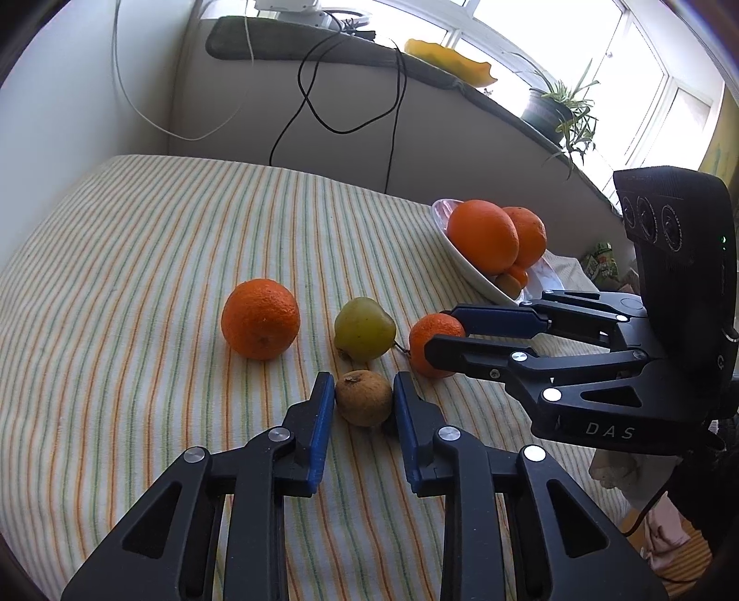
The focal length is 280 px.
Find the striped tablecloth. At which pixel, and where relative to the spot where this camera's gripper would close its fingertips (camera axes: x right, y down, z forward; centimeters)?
(153,259), offset (-13.7, -6.5, 1.5)

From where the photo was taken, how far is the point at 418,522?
101mm

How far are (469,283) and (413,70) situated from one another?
381 mm

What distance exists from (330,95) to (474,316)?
1.378 ft

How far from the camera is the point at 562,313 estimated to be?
135mm

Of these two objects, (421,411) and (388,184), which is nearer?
(421,411)

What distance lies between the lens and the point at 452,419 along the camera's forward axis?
14.7cm

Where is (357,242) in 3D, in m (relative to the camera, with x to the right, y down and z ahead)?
(-0.006, -0.053, 0.230)

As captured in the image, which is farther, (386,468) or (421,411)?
(386,468)

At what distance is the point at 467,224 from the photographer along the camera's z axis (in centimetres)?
22.8

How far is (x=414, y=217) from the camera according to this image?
303 millimetres

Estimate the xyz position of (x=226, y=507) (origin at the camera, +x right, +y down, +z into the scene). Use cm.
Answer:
(-5.5, 7.9, 8.2)

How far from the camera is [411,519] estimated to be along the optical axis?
101 millimetres

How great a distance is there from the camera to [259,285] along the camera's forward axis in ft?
0.410

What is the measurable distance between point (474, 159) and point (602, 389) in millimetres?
549

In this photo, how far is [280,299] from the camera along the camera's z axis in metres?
0.125

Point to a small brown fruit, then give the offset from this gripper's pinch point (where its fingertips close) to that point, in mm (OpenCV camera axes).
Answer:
(364, 403), offset (0, 5, -18)

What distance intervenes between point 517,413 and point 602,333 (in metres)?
0.079

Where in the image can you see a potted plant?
(561, 113)

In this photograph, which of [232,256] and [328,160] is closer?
[232,256]
